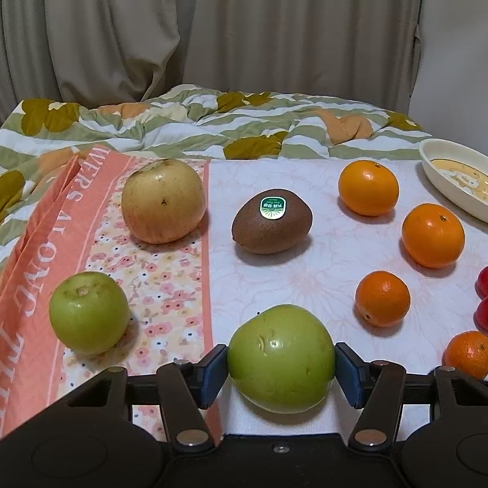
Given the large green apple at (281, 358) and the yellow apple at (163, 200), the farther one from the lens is the yellow apple.
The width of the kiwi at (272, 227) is 5.9 centimetres.
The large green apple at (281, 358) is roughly 4.9 centimetres across.
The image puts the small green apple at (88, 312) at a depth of 14.5 centimetres.
